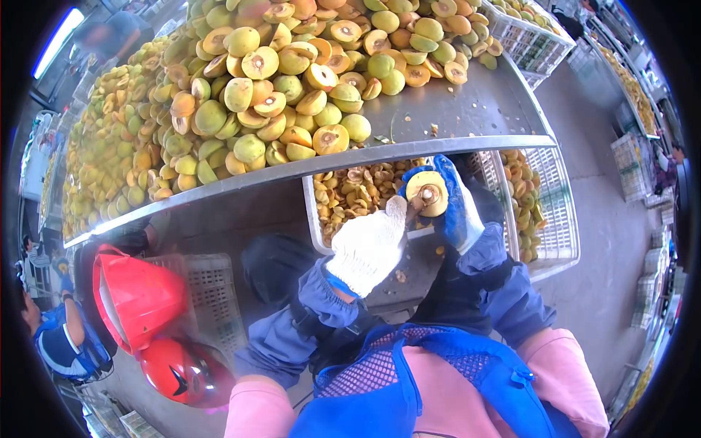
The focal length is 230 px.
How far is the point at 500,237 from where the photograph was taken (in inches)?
9.49

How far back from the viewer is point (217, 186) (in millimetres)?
379

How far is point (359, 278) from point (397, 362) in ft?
0.367

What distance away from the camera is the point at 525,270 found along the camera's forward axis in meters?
0.262

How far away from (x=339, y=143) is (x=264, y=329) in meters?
0.326

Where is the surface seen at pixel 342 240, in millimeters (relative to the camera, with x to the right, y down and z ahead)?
(-10, 33, 297)

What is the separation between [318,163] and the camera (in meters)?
0.368

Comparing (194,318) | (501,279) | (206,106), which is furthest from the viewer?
(194,318)

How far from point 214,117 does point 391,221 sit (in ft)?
1.125

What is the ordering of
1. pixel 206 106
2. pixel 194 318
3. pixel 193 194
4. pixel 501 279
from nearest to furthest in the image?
pixel 501 279
pixel 206 106
pixel 193 194
pixel 194 318

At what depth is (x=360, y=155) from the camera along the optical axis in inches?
14.54

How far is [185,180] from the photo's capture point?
38.1cm

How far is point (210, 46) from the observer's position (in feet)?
0.870

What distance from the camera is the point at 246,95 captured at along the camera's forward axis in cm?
29.9

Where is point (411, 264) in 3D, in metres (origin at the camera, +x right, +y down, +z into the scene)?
(0.214, 0.171, 0.750)

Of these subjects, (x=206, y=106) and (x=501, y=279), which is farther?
(x=206, y=106)

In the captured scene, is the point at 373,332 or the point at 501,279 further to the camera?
the point at 373,332

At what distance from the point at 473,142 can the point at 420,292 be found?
1.870 feet

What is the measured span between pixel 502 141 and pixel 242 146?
19.57 inches

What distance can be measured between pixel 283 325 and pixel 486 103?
2.075 feet

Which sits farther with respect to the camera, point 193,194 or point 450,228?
point 193,194

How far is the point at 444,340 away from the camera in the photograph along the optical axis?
24.7 cm

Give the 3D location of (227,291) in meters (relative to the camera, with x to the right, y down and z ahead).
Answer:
(-0.466, 0.290, 0.735)
